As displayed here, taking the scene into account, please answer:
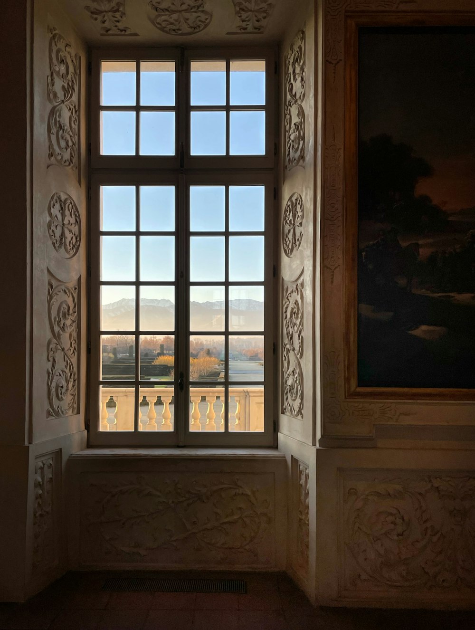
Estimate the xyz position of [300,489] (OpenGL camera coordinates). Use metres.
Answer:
(0.40, -1.11, -2.83)

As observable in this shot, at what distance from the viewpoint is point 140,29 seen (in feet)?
10.2

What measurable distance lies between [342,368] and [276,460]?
2.69ft

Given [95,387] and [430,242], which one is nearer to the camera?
[430,242]

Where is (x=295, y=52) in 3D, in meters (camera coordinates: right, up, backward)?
(0.39, 1.78, -3.01)

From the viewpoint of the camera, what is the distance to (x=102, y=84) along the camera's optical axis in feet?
10.9

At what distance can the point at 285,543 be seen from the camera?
2.93 meters

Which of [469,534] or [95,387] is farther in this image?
[95,387]

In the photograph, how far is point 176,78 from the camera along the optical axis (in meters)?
3.29

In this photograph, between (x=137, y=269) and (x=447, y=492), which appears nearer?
(x=447, y=492)

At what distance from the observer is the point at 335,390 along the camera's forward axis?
2631 millimetres

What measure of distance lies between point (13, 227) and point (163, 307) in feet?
3.64

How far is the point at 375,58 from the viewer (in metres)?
2.68

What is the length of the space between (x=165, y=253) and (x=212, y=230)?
1.27 feet

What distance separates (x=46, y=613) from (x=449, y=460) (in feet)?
8.01

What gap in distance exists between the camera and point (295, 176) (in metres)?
2.98

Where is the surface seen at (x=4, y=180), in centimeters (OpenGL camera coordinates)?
(-138, 80, -264)

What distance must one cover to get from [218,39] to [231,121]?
576mm

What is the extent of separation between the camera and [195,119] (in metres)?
3.30

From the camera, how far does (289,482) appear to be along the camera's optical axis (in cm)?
293

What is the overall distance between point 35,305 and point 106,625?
1.84 metres
